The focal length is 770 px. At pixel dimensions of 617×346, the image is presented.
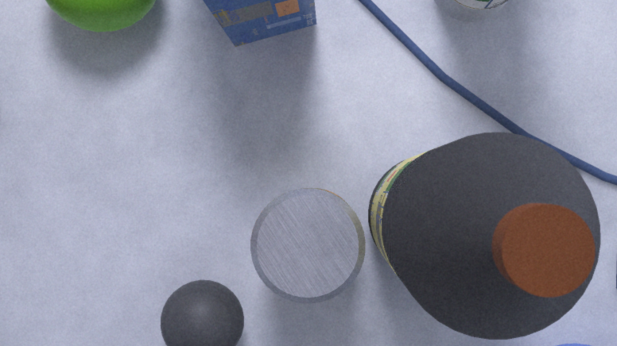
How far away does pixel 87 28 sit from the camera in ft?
1.719

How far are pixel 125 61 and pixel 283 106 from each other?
0.121m

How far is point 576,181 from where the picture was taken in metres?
0.314

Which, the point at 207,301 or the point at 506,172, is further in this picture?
the point at 207,301

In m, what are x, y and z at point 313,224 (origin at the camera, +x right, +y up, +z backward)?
(0.003, -0.029, -0.438)

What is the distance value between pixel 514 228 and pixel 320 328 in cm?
33.1

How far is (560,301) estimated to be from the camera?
30.0 cm

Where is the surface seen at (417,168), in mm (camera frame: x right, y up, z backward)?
(46, 2, -328)

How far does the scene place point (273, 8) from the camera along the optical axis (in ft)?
1.580

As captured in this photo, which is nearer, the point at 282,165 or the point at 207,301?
the point at 207,301

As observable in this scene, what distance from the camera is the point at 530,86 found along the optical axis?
55.7 cm

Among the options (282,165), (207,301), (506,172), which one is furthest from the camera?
(282,165)

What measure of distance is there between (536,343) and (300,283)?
21.3 centimetres

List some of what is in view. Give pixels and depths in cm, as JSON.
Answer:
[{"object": "bottle", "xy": [488, 233], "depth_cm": 26.8}, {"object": "can", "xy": [308, 245], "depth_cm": 43.8}, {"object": "ball", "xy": [202, 321], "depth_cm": 50.5}]

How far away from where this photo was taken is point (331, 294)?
0.439m

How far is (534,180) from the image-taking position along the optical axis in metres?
0.287

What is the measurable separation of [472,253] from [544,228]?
0.038 metres

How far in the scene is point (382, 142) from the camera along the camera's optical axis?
559 mm
